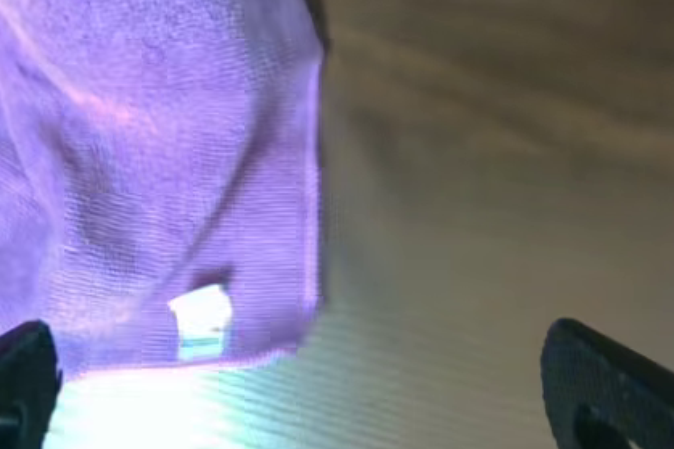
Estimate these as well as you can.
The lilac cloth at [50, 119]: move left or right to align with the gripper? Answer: Right.
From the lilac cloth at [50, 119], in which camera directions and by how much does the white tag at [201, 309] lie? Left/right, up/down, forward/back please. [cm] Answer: Right 5.7 cm; down 7.9 cm; forward 1.6 cm.
